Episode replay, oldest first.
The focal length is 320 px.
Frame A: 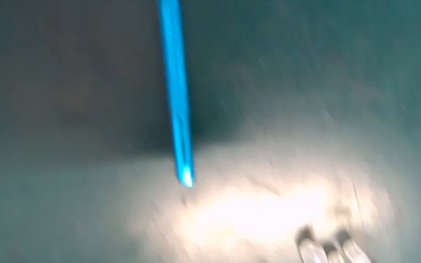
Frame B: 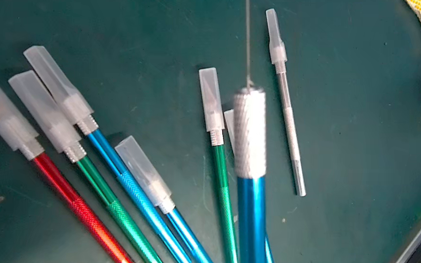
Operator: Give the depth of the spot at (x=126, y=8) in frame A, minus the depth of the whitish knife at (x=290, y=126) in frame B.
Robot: -128 mm.
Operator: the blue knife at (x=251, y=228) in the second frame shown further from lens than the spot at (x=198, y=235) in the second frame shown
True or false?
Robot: False.
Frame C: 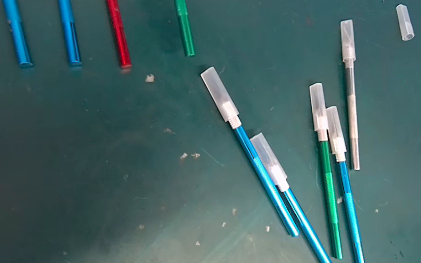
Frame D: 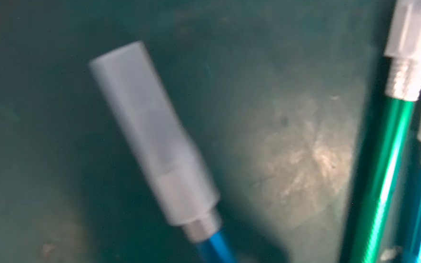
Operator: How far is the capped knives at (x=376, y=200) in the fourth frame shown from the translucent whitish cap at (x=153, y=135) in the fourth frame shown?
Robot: 65 mm.
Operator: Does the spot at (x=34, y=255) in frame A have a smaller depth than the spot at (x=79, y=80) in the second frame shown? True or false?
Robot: True.
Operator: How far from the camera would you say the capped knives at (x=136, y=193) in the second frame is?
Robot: 189 mm.
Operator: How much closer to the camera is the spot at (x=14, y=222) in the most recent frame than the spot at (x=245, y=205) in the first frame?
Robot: 58 mm.
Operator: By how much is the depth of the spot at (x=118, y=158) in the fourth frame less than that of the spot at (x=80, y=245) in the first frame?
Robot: 66 mm.
